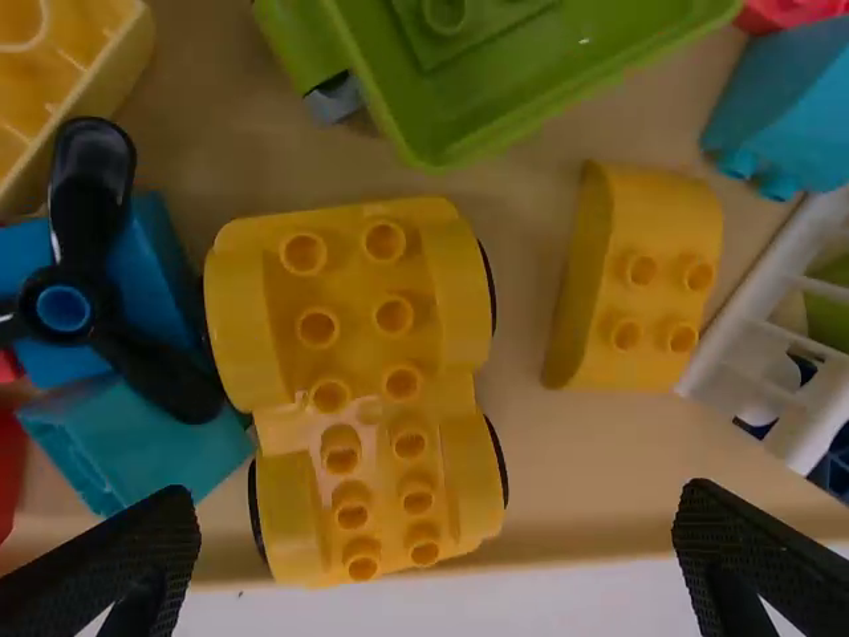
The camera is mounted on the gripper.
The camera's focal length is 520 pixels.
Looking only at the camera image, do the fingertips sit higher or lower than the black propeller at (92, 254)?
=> lower
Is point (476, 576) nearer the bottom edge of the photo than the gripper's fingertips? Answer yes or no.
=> yes
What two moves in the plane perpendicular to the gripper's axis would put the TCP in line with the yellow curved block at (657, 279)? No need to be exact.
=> right by 5 centimeters, up by 3 centimeters
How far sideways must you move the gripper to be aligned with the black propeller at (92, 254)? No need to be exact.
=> left by 6 centimeters
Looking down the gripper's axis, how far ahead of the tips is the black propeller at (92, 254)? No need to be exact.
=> approx. 2 centimeters
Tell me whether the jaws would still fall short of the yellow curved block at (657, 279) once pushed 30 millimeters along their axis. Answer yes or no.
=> yes
